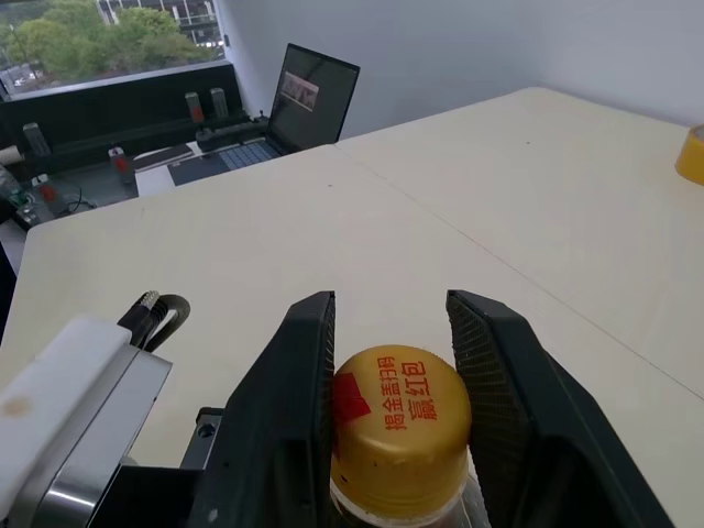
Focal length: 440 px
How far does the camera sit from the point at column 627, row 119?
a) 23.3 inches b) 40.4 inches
a)

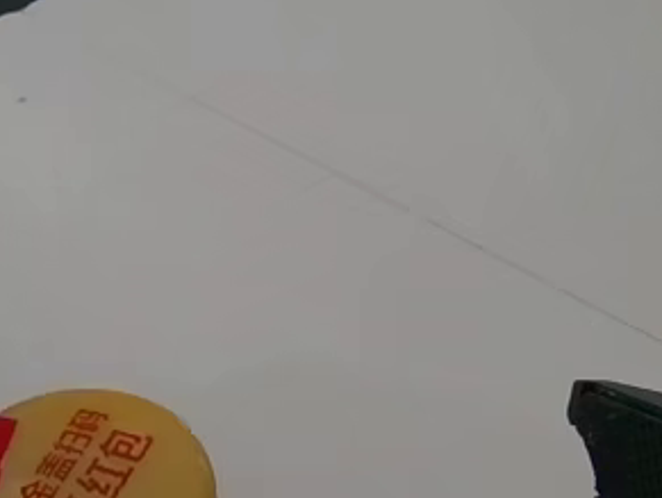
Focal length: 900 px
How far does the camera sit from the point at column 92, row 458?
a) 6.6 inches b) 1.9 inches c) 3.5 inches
c)

